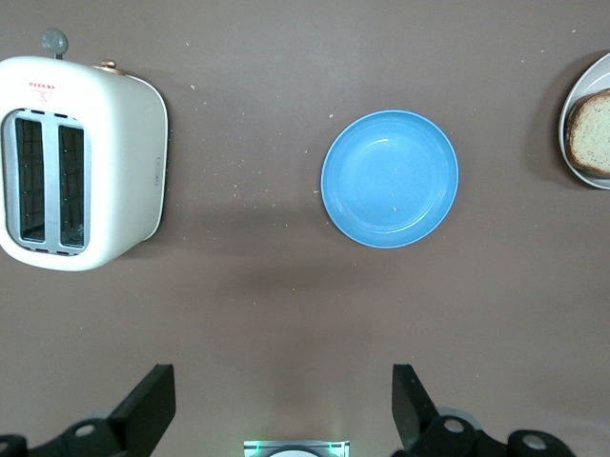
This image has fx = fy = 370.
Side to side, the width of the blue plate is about 7.9in.
